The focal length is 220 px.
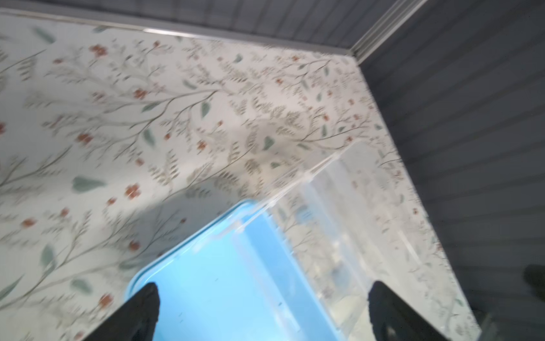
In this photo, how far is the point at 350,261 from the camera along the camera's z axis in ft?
1.282

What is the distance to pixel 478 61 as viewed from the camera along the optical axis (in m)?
0.487

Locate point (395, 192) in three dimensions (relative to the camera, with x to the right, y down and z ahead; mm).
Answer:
(288, 48, 524)

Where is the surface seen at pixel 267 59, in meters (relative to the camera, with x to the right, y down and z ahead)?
(-0.011, -0.217, 0.455)

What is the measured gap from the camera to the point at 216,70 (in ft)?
1.249

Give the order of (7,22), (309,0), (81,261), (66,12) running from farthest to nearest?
(309,0), (66,12), (7,22), (81,261)

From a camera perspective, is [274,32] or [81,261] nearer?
[81,261]

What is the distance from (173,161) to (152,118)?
0.065 metres

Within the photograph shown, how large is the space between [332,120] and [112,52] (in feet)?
1.363

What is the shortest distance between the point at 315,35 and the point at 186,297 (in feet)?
1.975

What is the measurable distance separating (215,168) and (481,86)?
589mm

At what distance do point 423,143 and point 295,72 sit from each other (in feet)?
1.298

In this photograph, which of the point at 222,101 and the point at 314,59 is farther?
the point at 314,59

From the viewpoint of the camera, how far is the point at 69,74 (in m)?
0.263

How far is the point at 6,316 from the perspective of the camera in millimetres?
181

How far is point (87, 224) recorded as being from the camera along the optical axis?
228mm

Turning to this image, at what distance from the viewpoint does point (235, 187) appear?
32.9cm

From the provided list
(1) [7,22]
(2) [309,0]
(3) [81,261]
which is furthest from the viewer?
(2) [309,0]

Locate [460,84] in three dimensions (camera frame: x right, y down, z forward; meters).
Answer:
(0.432, -0.184, 0.517)

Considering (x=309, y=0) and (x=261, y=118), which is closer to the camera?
(x=261, y=118)

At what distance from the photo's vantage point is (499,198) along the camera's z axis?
19.64 inches

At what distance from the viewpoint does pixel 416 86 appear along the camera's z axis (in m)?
0.589

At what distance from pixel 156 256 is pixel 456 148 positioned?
2.190ft
